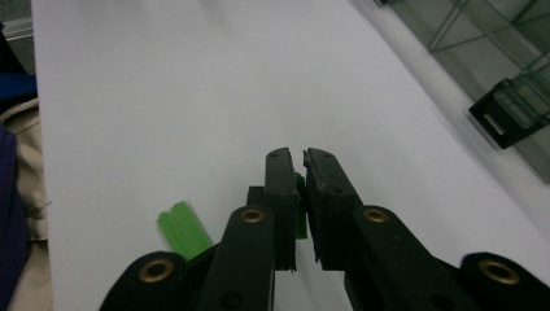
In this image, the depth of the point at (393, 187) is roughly 5.3 in.
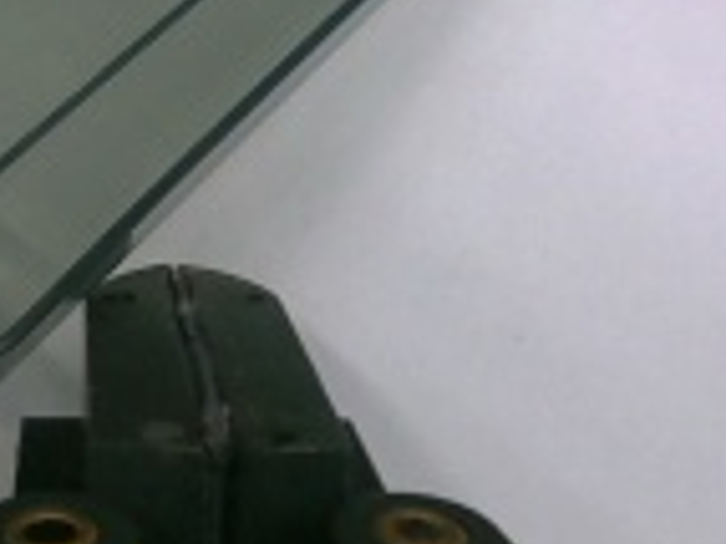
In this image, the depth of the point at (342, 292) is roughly 4.8 in.
